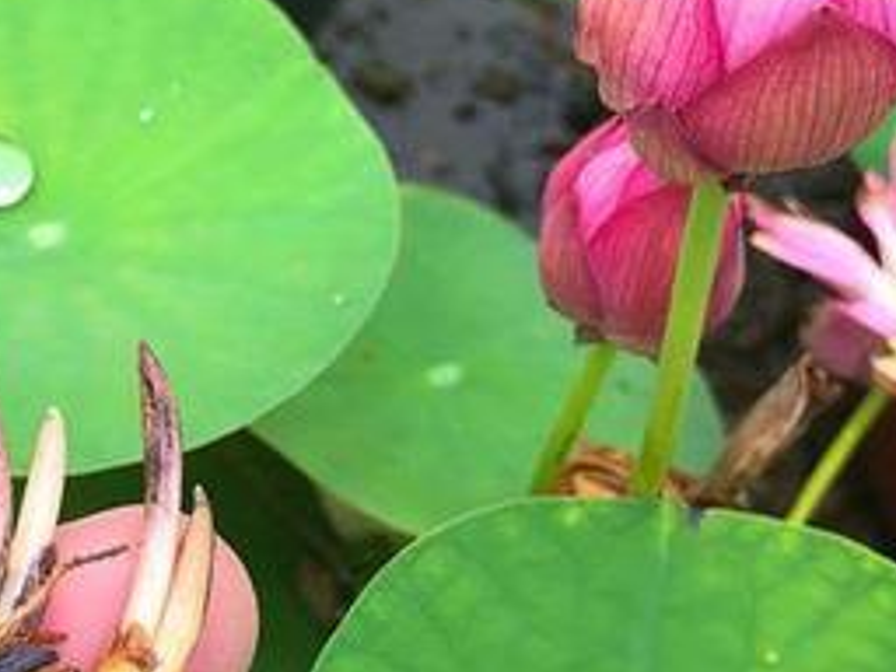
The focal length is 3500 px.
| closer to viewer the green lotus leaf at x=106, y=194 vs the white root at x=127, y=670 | the white root |
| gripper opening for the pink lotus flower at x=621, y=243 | 2 centimeters |
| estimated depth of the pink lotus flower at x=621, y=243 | 30 centimeters |
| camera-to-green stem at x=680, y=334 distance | 29 centimeters |
